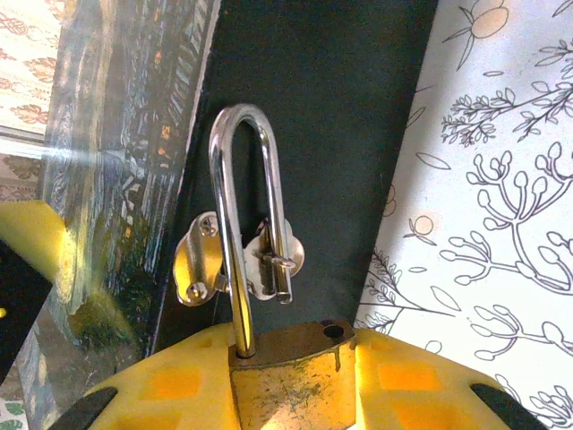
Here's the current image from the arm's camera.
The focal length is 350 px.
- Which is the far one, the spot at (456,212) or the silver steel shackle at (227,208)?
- the spot at (456,212)
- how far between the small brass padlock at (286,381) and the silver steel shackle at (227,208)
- 3.9 cm
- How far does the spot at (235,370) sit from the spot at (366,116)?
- 8.6 cm
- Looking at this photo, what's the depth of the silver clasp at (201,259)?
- 8.1 cm
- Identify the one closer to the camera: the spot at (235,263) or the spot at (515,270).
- the spot at (235,263)
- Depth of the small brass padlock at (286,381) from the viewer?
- 7.5 cm
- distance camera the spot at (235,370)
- 7.3 cm
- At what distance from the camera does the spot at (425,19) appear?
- 12.5 cm
